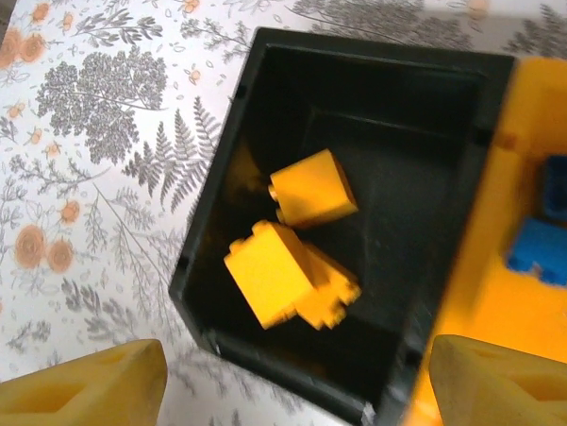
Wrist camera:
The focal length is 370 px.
Input: Camera distance of the surface at (291, 287)? No need to be exact.
Output: 17 centimetres.
Input: Camera distance of the black bin seen at (215, 233)? No need to be exact.
Output: 19 centimetres.
Input: Camera distance of the yellow-orange bin seen at (545, 110)? No need to be exact.
Output: 15 centimetres.
Input: Camera distance of the surface at (230, 79)? No need to be exact.
Output: 28 centimetres.
Input: Camera distance of the surface at (504, 369)? No need to be exact.
Output: 7 centimetres.
